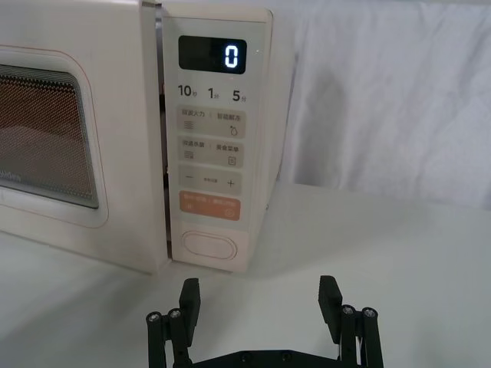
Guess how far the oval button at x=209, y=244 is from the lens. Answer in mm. 304mm
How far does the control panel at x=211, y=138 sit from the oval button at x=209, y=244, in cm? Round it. 11cm
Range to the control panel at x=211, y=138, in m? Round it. 0.25m
